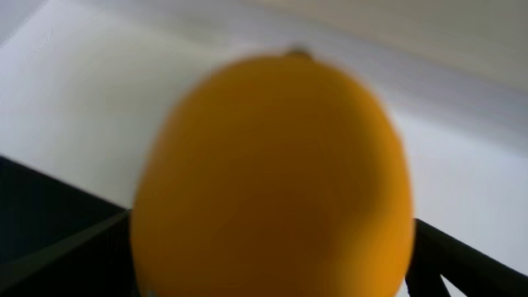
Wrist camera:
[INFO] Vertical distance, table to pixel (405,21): 2.3 cm
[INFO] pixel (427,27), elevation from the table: 2.3 cm
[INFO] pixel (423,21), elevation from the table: 2.7 cm
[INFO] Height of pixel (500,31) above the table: 3.4 cm
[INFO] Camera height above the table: 16.6 cm
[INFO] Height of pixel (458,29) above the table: 2.8 cm
